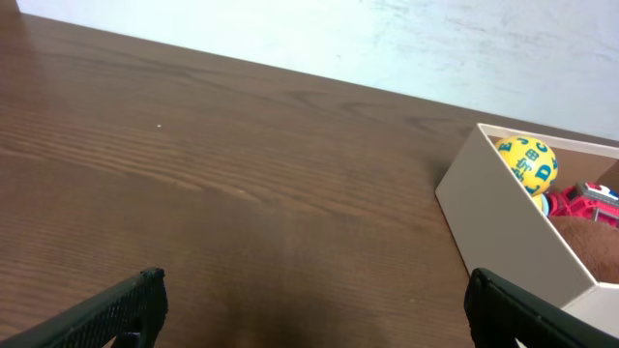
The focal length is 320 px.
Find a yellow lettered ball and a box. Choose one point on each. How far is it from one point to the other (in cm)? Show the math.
Yellow lettered ball: at (527, 154), depth ≈ 28.7 cm
Box: at (510, 242), depth ≈ 25.1 cm
Gap across the image ≈ 8.3 cm
Depth gap = 28.7 - 25.1 = 3.6 cm
Total distance = sqrt(gap across the image^2 + depth gap^2) = sqrt(8.3^2 + 3.6^2) = 9.0 cm
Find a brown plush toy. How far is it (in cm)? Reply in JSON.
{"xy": [590, 236], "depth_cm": 24.9}
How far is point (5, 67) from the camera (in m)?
0.420
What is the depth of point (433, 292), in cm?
28.0
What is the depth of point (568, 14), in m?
0.495
